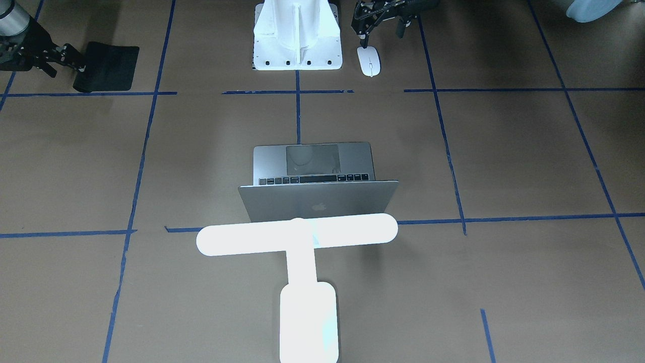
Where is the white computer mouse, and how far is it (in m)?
(369, 57), 1.027 m
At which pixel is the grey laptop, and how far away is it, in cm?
(297, 180), 87.3 cm
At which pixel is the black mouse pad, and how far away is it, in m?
(104, 67), 1.002 m
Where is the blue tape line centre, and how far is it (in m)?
(298, 113), 0.965 m
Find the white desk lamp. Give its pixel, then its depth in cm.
(309, 324), 42.7 cm
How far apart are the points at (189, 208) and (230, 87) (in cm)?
37.4
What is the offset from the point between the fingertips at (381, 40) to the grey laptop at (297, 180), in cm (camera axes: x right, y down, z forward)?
-19.4, 31.1, 9.7
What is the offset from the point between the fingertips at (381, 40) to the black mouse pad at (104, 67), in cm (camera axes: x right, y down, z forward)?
-76.1, -1.5, 22.5
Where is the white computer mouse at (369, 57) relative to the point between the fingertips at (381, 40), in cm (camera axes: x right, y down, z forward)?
0.6, -5.2, 25.1
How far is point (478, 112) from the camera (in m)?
1.000
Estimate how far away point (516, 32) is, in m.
1.135
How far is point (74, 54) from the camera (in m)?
0.826
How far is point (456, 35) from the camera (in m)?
1.122
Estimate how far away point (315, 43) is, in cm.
105.3
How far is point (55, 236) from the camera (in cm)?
80.5
